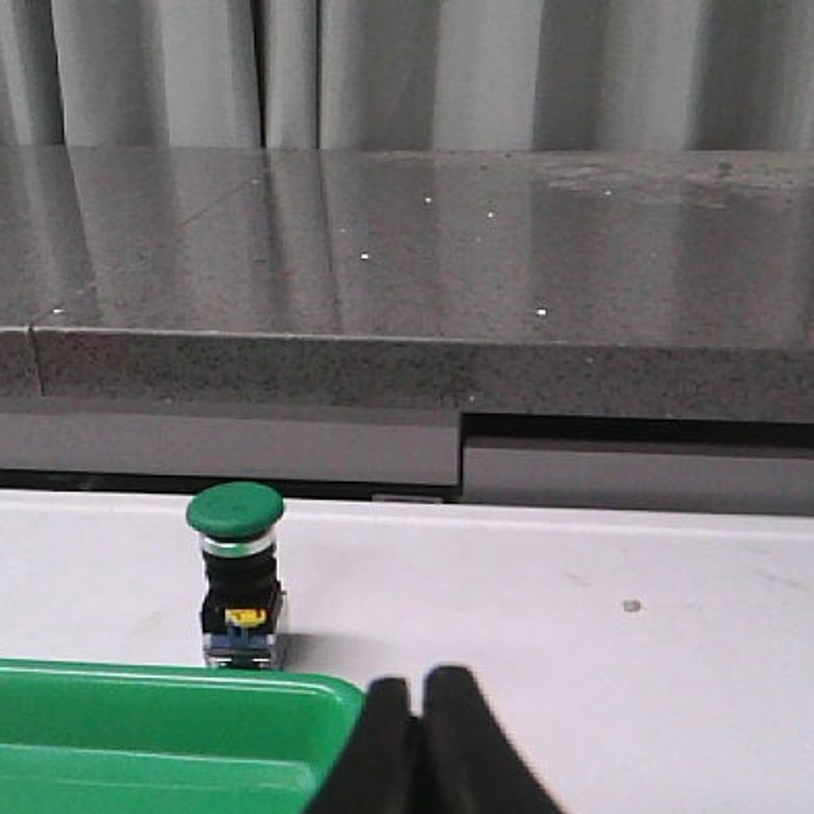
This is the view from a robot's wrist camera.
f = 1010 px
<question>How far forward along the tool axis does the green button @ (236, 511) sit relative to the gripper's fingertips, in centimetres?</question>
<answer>Close to 26.7 centimetres.</answer>
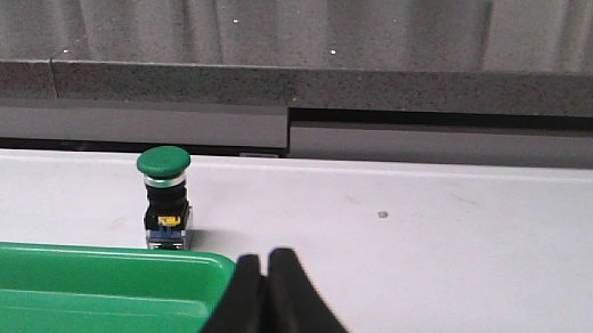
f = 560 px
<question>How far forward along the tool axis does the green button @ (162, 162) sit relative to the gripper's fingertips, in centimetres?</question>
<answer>Close to 26.6 centimetres.</answer>
